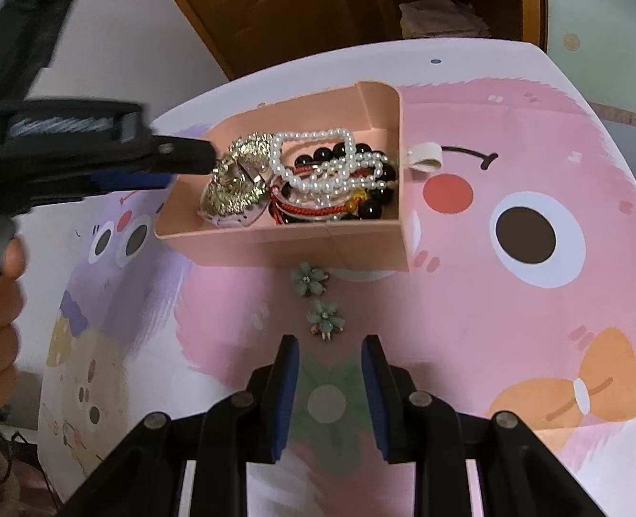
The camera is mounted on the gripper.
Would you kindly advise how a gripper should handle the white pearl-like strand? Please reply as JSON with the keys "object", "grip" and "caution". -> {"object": "white pearl-like strand", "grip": "pinch gently and lift slowly", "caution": "it may be tangled with the other pieces, so avoid pulling hard"}
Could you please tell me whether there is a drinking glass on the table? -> No, there is no drinking glass in view on the table.
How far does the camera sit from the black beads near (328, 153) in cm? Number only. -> 21.0
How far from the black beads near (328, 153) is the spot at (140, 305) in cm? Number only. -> 21.1
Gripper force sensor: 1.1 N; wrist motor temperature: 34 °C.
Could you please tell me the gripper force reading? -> It is 1.1 N.
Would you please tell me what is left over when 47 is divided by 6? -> The remainder is 5.
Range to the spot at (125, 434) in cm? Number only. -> 17.2
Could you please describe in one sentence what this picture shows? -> A robot gripper is reaching over a table with a colourful cartoon-patterned cover, towards two small flower-shaped pieces lying in front of an open container of bracelets and other jewellery.
